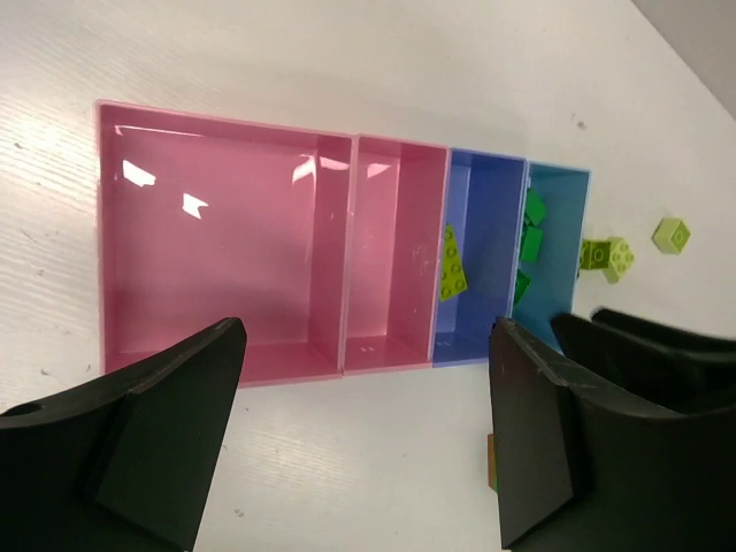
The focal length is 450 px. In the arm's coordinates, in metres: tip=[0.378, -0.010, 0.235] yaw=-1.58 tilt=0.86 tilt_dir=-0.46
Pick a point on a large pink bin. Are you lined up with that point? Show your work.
Large pink bin: at (219, 253)
Where the gripper would land, going straight down: (232, 267)
Error right in the picture ≈ -0.009 m
Error up in the picture ≈ 0.011 m
Picture right, in the arm's axes = (cos(yaw), sin(yaw)) = (cos(-1.58), sin(-1.58)) = (-0.009, -1.000)
Picture up, in the arm's axes = (-sin(yaw), cos(yaw)) = (1.000, -0.009)
Move = error right * picture right + error up * picture up = -0.009 * (-0.009, -1.000) + 0.011 * (1.000, -0.009) = (0.011, 0.009) m
Goal = tip + move = (0.378, -0.010) + (0.011, 0.009) = (0.389, -0.001) m
Distance to move = sqrt(0.011^2 + 0.009^2) = 0.014 m
Lined up (within 0.02 m)? 0.014 < 0.02, so yes
